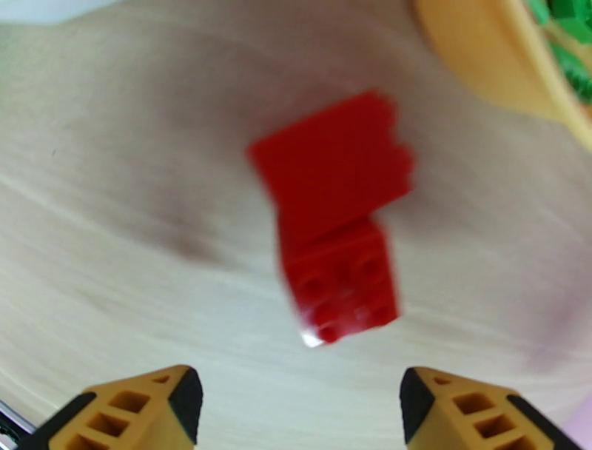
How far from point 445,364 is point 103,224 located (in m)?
0.20

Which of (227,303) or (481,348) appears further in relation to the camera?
(481,348)

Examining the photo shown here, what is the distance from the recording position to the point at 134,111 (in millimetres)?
98

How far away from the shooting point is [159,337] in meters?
0.13

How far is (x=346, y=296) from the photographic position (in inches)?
3.40

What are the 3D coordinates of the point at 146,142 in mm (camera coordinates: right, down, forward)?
(-57, -33, 102)

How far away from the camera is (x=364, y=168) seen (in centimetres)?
8.2

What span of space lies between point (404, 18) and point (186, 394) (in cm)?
15.2

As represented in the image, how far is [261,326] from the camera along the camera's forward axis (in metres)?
0.14

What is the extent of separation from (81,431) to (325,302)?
77mm

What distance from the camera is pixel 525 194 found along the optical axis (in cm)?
12.5

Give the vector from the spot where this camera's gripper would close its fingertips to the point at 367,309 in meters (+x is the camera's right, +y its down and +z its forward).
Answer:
(0.018, -0.025, -0.002)

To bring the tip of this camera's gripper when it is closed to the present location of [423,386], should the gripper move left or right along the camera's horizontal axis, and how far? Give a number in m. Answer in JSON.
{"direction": "right", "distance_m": 0.033}

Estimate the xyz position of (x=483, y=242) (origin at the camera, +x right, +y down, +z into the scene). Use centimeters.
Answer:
(9.1, 0.5, 13.2)

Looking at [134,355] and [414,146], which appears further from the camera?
[134,355]

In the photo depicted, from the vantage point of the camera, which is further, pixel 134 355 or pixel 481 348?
pixel 481 348

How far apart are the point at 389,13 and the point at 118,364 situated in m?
0.21

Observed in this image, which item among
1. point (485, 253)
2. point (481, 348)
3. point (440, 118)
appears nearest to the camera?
point (440, 118)

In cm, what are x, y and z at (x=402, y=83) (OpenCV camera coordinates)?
(4.0, -5.6, 10.3)

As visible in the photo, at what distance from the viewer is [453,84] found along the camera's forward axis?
4.11 inches

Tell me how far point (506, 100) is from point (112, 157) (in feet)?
0.48

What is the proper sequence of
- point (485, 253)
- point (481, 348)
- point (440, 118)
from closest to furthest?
point (440, 118) → point (485, 253) → point (481, 348)

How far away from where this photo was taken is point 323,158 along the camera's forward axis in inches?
3.15

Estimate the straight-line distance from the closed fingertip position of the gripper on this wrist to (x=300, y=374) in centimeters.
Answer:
6.3

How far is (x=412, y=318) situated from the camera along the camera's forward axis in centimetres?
14.2

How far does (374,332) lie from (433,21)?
5.35 inches

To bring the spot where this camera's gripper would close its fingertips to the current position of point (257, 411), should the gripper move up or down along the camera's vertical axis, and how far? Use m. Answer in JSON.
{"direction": "down", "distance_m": 0.056}
